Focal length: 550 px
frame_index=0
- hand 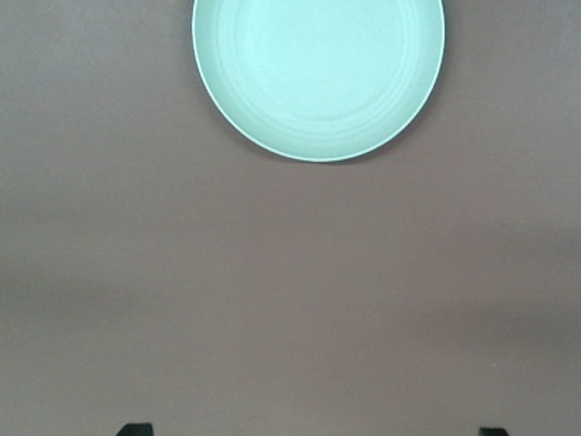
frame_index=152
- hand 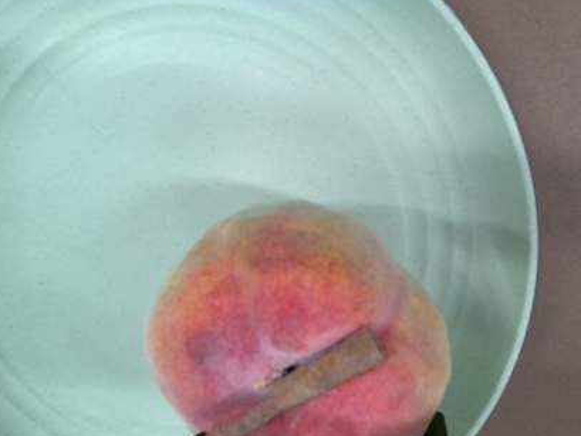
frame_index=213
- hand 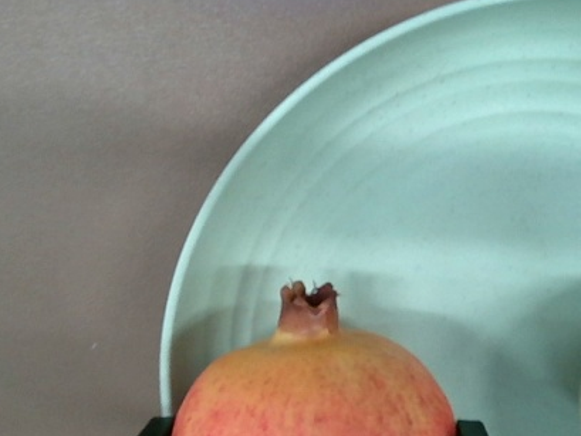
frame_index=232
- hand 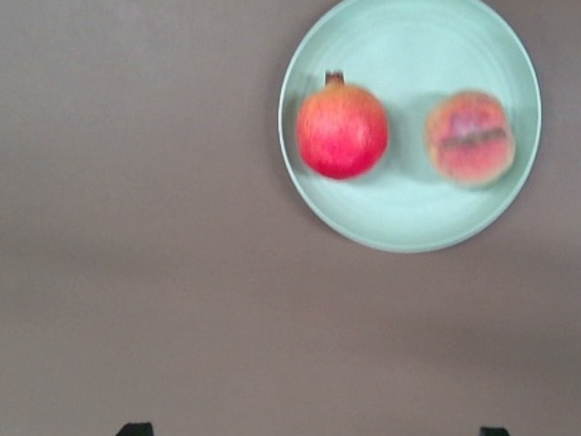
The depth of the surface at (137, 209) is 530 mm.
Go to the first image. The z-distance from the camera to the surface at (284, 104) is 531 mm.
